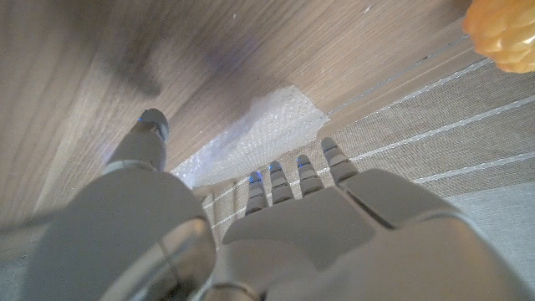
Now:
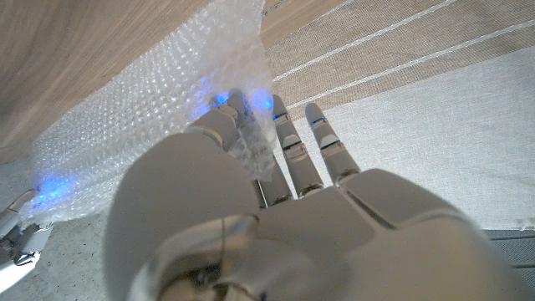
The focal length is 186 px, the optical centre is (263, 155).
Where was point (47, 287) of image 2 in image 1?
out of view
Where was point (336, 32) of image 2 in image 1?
[389, 128]
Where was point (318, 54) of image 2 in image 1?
[371, 148]
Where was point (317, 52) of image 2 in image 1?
[369, 146]
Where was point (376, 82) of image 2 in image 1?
[453, 180]
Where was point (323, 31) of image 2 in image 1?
[373, 127]
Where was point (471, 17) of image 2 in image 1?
out of view
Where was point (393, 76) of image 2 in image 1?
[477, 175]
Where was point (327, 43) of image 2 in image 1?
[380, 138]
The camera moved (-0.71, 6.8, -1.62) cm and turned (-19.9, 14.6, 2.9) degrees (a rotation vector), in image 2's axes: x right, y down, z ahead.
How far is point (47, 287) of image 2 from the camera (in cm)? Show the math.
Match in image 1: out of view, so can't triangulate
Depth: about 68.4 cm
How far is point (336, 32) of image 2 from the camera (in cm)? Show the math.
Match in image 1: (389, 128)
Lens distortion: small, but non-square pixels can throw off triangulation
Depth: about 58.6 cm
